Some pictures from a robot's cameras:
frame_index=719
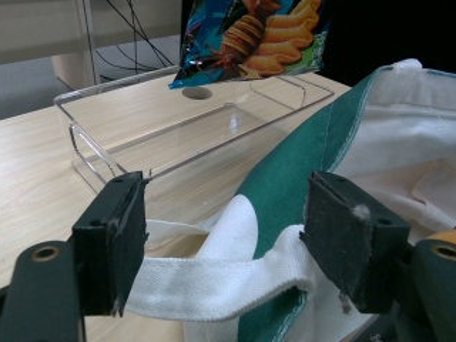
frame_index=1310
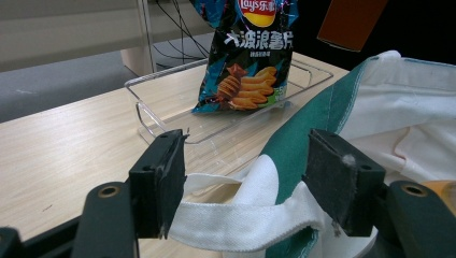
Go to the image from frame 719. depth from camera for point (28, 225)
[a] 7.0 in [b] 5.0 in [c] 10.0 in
[c]
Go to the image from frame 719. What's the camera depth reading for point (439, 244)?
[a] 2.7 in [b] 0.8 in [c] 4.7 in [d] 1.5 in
[a]
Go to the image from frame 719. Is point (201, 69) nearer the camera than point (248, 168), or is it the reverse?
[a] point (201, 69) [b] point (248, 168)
[a]
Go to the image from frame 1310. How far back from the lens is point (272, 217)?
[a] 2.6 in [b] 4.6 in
[b]
